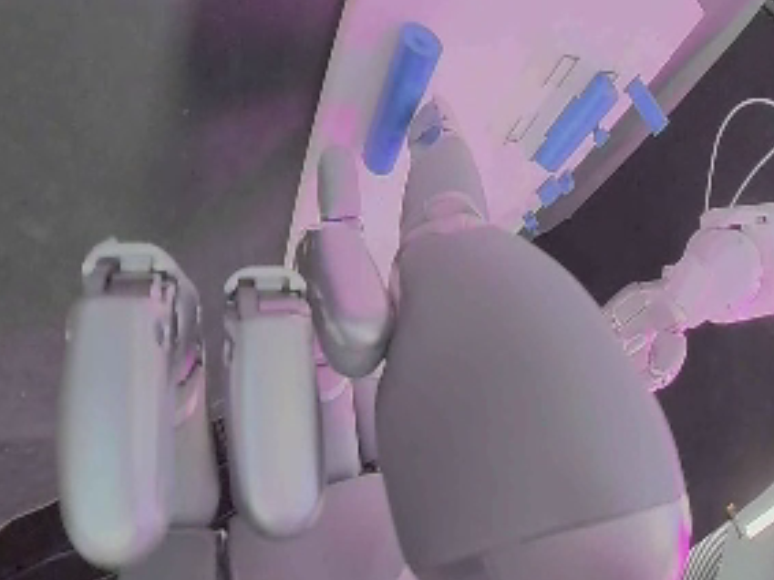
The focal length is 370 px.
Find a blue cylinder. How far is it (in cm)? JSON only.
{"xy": [417, 58], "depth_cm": 10.6}
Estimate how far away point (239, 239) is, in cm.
15.2
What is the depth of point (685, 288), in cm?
36.4
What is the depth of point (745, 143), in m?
0.57
